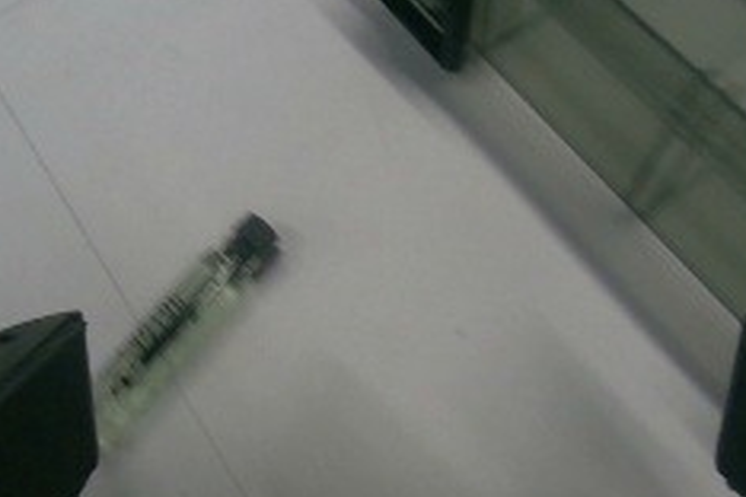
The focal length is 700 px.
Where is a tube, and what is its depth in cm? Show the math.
Position in the image: (183, 316)
Opposite edges: (154, 309), (195, 345)
Span in the image = sqrt((195 - 154)^2 + (345 - 309)^2) = 55 px
Physical span ≈ 1.0 cm
Distance from the camera = focal length * physical span / span in the image = 700 * 1.0 / 55 = 12.7 cm
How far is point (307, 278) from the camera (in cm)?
13.6
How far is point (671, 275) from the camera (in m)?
0.129
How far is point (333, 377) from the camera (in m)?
0.130
